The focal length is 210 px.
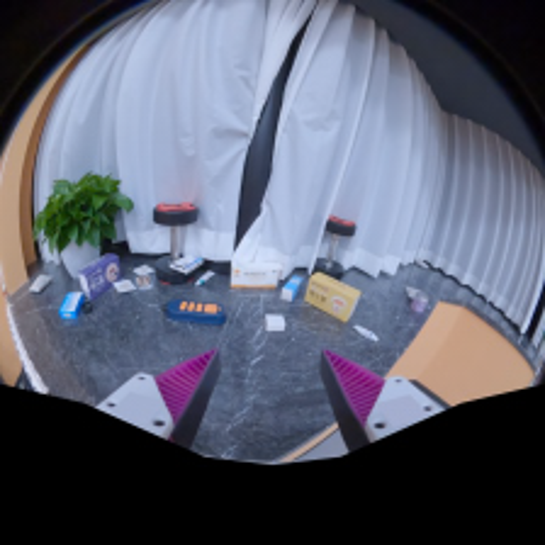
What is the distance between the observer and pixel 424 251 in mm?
1531

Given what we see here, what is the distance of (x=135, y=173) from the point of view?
0.577 metres

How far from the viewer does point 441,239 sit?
1388 millimetres

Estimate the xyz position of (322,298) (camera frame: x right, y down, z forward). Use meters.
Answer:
(0.167, 0.088, 0.700)

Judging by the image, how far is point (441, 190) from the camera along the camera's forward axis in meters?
1.264

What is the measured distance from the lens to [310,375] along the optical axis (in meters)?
0.456

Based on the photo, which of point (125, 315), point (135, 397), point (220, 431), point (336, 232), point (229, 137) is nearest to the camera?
point (135, 397)

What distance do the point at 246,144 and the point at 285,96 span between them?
23.1 cm

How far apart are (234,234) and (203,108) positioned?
45.8cm

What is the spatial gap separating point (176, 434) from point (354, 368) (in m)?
0.111

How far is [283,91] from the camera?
53.6 centimetres

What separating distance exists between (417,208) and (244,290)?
1199 mm

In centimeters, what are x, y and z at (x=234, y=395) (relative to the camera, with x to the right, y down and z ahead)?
(-7.8, 25.3, 37.9)

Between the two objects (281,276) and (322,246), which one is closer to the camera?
(281,276)

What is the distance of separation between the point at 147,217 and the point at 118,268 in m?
0.227

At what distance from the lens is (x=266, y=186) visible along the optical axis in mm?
710

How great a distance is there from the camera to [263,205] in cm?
73.2

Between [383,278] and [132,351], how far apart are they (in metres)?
1.173

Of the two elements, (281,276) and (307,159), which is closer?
(307,159)

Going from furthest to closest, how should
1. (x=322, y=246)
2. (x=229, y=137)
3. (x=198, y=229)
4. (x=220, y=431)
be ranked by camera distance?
(x=322, y=246) > (x=198, y=229) > (x=229, y=137) > (x=220, y=431)

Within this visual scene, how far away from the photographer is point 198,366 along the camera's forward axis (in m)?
0.124

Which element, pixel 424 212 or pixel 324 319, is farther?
pixel 424 212

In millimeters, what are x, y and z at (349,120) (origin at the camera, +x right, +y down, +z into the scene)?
(282, -559, 599)
